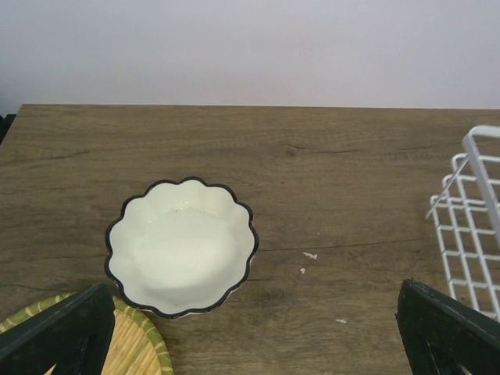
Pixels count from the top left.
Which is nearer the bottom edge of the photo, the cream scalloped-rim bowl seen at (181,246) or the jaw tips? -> the jaw tips
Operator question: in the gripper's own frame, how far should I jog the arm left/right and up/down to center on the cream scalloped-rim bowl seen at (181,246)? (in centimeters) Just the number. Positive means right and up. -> [-7.5, -11.5]
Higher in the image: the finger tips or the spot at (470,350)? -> the finger tips
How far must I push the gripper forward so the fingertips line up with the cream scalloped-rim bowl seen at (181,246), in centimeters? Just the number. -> 19.2
